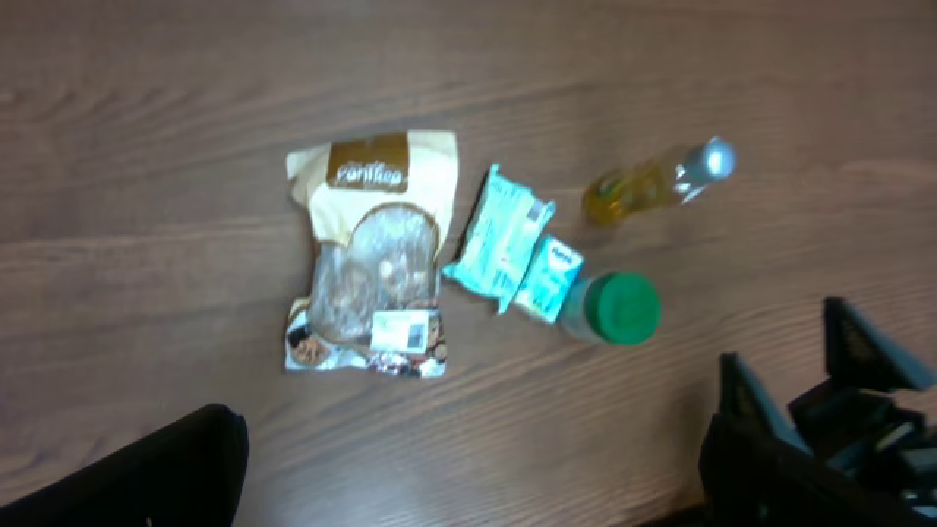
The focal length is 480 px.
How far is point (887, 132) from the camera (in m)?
0.67
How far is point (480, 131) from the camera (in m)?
0.49
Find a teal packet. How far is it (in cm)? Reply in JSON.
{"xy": [513, 214], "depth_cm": 46.4}
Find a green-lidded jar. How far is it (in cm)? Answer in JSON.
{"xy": [609, 314], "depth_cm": 41.9}
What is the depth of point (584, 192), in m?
0.52
